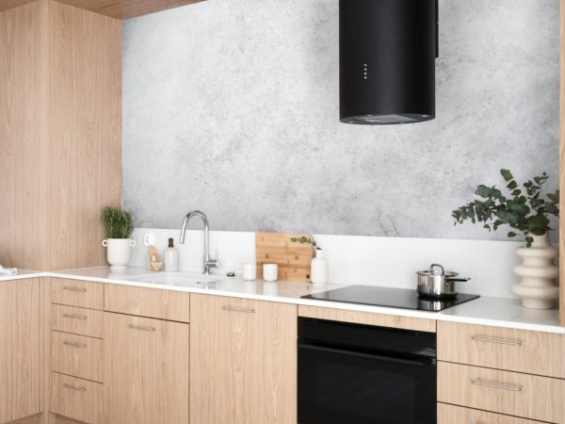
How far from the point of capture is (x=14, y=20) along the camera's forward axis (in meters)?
3.96

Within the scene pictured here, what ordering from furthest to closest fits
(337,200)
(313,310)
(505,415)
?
(337,200) > (313,310) > (505,415)

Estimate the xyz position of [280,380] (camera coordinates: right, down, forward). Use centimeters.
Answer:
(-1, 73, 290)

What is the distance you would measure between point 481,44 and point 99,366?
2.49m

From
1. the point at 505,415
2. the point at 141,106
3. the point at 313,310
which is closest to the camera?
the point at 505,415

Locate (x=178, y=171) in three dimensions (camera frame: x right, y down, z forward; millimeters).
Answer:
(-630, -242, 4043)

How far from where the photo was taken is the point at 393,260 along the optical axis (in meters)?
3.19

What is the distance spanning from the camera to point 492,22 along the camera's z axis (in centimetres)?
297

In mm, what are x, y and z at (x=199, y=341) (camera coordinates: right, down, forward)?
(-394, 611, 3157)

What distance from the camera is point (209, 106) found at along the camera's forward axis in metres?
3.91

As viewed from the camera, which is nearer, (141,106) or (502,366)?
(502,366)

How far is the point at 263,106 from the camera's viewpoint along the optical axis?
12.1ft

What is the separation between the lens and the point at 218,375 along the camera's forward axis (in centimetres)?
309

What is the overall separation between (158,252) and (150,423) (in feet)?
3.61

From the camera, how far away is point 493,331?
238 centimetres

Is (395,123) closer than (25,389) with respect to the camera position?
Yes

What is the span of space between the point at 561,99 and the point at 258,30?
6.22ft

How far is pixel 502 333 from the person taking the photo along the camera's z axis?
7.74ft

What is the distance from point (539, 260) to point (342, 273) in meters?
1.03

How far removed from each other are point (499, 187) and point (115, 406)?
220 cm

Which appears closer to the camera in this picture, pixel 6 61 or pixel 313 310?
pixel 313 310

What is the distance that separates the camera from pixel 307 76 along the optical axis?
3.52 meters

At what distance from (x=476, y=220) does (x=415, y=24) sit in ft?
2.93
